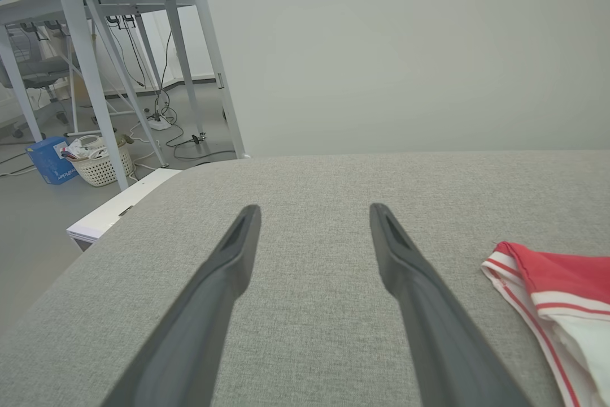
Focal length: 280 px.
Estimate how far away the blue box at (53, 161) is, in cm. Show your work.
Real span ≈ 22.1 cm
Opposite edges: (44, 140), (63, 182)
Span in the image = √((63 - 44)² + (182 - 140)²) = 46 px
Depth = focal length · real span / span in the image = 280 · 22.1 / 46 = 134.5 cm
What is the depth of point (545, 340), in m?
0.173
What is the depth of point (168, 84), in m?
2.736
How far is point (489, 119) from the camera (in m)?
0.574
